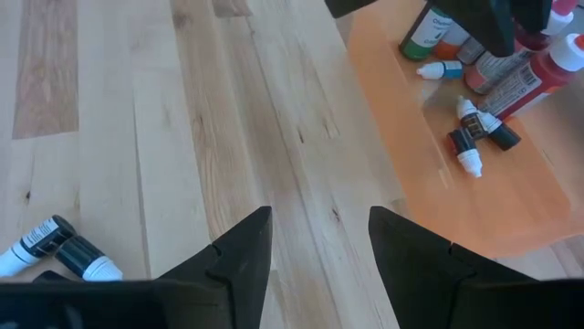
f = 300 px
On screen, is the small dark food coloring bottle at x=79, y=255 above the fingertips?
no

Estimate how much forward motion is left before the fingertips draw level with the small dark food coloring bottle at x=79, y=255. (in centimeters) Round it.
6

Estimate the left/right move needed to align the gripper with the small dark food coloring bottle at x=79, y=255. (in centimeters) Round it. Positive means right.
-15

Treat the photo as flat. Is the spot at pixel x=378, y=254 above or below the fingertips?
below

